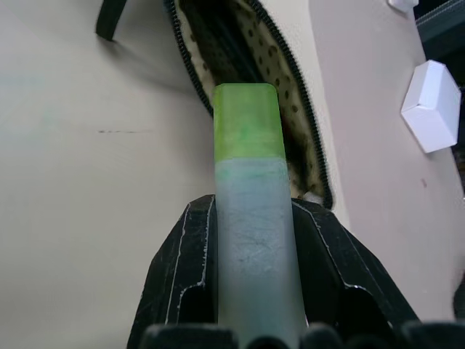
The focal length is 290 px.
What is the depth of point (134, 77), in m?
0.185
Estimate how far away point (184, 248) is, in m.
0.066
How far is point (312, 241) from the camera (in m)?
0.072
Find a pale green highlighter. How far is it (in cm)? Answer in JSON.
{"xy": [260, 303], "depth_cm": 7.5}
